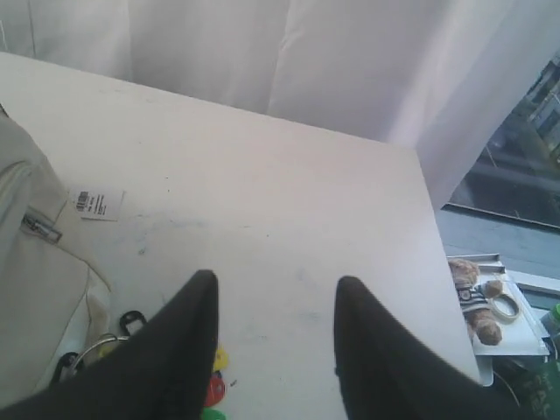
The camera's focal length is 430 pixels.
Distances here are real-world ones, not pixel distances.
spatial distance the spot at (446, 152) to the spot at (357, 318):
29.5in
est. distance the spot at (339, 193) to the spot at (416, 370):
21.6in
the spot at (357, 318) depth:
3.7in
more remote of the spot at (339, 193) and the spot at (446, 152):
The spot at (446, 152)
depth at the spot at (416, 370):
2.9in
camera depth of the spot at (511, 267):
57.9in
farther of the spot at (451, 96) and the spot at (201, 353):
The spot at (451, 96)
